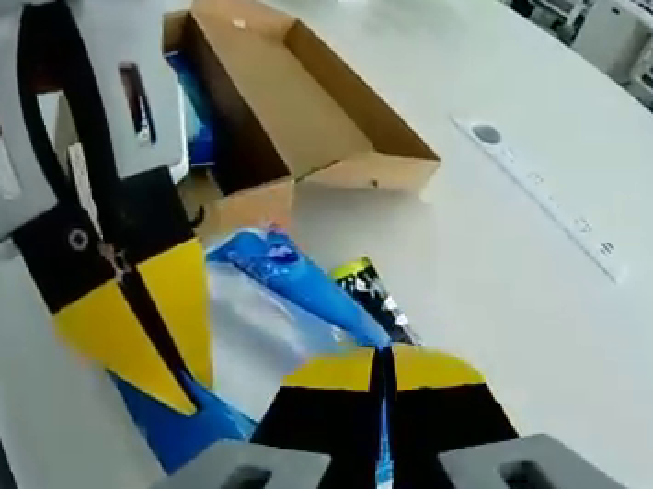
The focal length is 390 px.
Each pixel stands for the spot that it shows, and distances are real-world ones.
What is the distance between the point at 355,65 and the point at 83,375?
0.494 meters

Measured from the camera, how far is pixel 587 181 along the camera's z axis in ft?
1.414

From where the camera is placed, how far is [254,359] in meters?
0.126

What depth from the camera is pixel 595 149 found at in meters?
0.480

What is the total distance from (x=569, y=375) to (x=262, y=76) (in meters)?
0.396

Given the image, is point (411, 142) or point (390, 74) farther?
point (390, 74)

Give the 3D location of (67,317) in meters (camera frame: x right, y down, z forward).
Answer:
(-0.067, 0.021, 0.082)

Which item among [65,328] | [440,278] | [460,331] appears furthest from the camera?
[440,278]

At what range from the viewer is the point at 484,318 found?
302 millimetres

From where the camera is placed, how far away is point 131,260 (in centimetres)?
9.8

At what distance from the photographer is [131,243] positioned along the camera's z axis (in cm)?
9.8

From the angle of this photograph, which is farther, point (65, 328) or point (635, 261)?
point (635, 261)

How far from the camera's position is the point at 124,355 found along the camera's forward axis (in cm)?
9.0

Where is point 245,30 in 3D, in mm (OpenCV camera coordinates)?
(-110, -260, 424)

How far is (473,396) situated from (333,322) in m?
0.061

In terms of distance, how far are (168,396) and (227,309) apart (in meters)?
0.040

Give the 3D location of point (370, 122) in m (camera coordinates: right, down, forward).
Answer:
(0.045, -0.126, 0.385)

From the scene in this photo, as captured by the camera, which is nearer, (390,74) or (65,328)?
(65,328)

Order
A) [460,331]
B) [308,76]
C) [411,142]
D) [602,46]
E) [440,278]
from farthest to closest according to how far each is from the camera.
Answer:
[602,46] > [308,76] > [411,142] > [440,278] > [460,331]

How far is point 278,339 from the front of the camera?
0.424 feet

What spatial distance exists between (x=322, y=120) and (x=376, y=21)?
15.14 inches

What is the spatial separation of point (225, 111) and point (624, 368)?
0.445m

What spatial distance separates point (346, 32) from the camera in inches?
22.18
